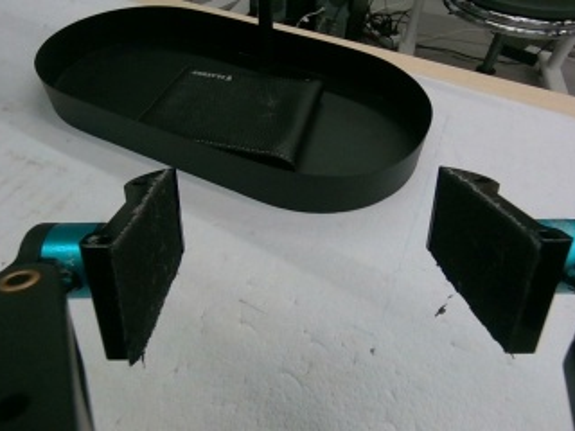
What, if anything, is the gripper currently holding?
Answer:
Nothing; the gripper is empty.
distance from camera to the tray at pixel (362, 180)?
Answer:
0.215 m
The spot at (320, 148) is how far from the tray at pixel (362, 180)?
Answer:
0.065 m
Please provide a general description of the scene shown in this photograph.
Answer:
The photograph shows a white work surface viewed between two black gripper jaws with teal fittings. Beyond the jaws is an oval black tray with a dark, leather-like wallet in it. Part of a stool and some cables are visible in the background.
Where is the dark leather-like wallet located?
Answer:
The wallet is inside the oval black tray.
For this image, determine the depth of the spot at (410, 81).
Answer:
0.279 m
